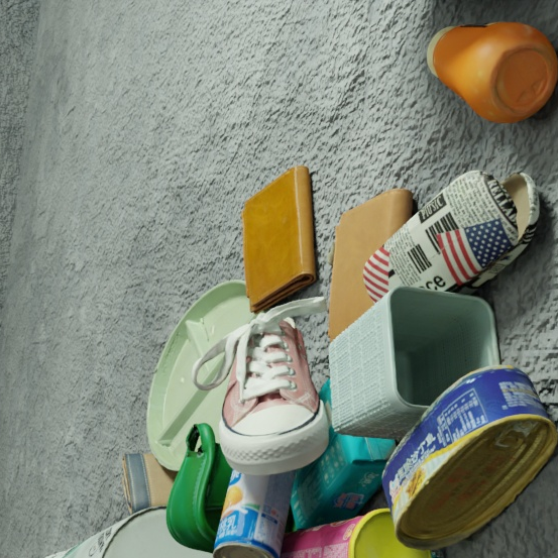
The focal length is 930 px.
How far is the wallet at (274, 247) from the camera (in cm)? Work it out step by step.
Edges: (304, 166), (253, 312)
Physical size ≈ 16.4 cm
Apparent size = √((304 - 253)² + (312 - 166)²) = 155 px
Distance from the camera = focal length × physical size / apparent size = 930 × 16.4 / 155 = 98.4 cm
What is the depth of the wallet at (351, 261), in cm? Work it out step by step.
Edges: (395, 188), (329, 339)
Physical size ≈ 14.5 cm
Apparent size = √((395 - 329)² + (339 - 188)²) = 165 px
Distance from the camera = focal length × physical size / apparent size = 930 × 14.5 / 165 = 81.7 cm
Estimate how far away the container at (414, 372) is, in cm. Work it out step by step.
Edges: (332, 426), (490, 305)
Physical size ≈ 14.9 cm
Apparent size = √((490 - 332)² + (426 - 305)²) = 199 px
Distance from the camera = focal length × physical size / apparent size = 930 × 14.9 / 199 = 69.6 cm
